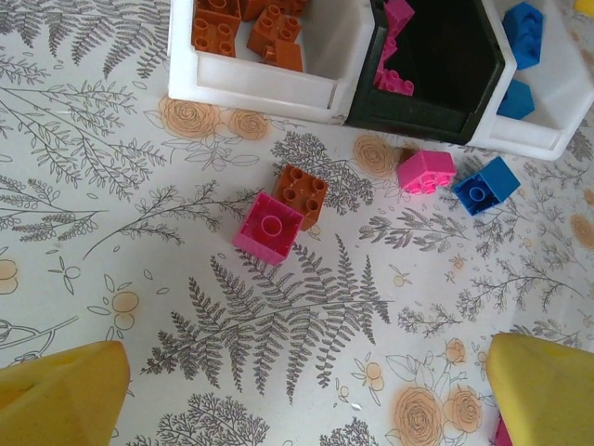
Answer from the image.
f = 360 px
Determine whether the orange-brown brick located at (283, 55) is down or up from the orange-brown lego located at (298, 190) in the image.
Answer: up
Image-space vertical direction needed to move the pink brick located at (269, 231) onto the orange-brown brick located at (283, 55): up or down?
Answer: up
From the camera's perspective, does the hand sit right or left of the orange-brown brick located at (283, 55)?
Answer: right
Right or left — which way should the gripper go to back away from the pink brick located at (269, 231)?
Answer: right
